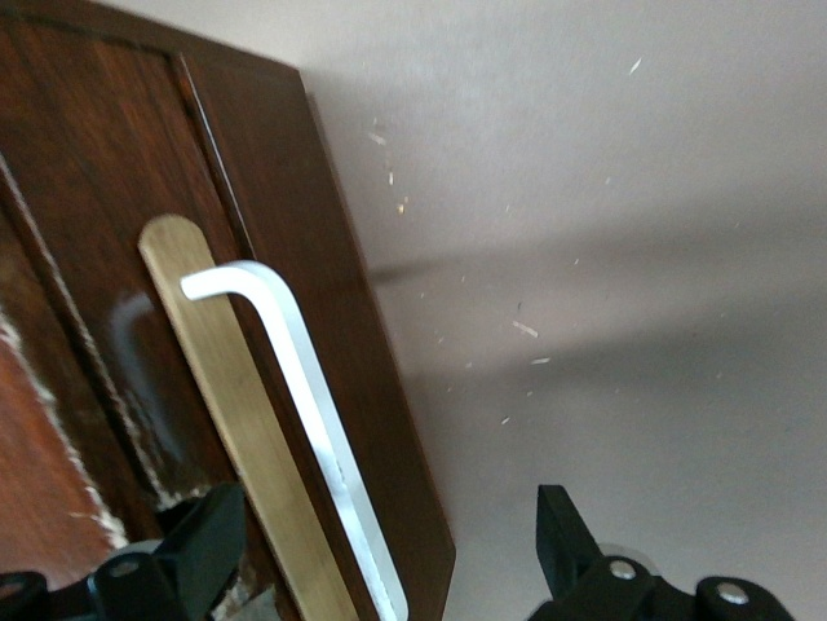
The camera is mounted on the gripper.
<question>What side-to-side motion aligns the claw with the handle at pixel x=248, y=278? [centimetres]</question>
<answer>left: 4.4</answer>
